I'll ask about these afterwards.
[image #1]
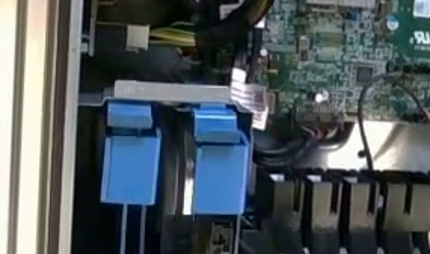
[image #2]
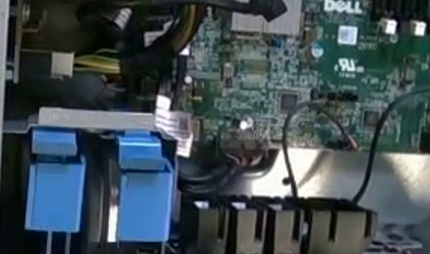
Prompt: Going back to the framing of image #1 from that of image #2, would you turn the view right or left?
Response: Left

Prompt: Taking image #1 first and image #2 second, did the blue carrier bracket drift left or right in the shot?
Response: Left

